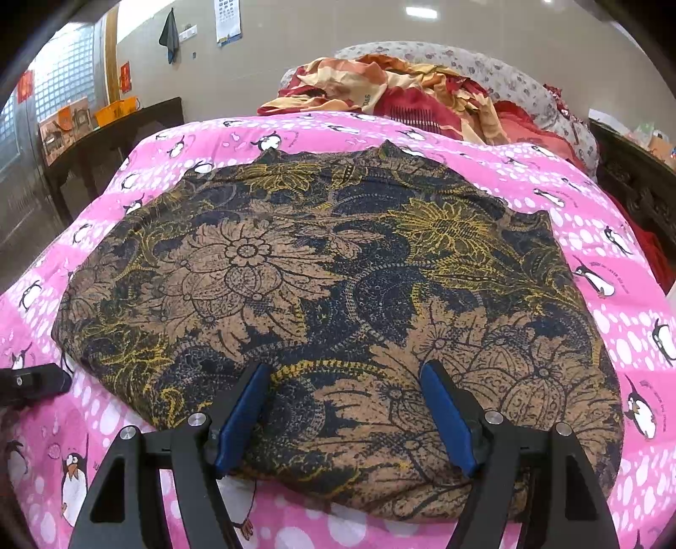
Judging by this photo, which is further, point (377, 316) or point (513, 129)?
point (513, 129)

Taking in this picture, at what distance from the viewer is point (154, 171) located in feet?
1.033

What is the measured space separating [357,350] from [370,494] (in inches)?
2.66

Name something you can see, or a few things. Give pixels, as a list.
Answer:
- grey flowered pillow [485,68]

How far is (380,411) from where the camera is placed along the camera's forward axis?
102 millimetres

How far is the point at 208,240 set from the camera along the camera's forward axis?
0.605 ft

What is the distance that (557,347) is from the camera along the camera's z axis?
4.35 inches

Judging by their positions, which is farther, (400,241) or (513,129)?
(513,129)

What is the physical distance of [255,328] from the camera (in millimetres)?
132

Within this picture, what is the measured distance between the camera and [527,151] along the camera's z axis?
33.9 cm

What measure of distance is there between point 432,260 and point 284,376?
11.9cm

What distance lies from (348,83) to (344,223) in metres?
0.643

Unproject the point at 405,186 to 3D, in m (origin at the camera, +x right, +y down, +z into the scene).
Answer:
(0.061, -0.105, 0.221)

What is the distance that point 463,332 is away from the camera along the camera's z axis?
128 mm

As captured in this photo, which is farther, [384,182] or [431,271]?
[384,182]

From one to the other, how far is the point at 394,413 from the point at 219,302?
0.371 feet

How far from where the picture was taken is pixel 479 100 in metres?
0.544

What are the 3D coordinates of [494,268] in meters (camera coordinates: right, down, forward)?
(0.108, -0.022, 0.161)
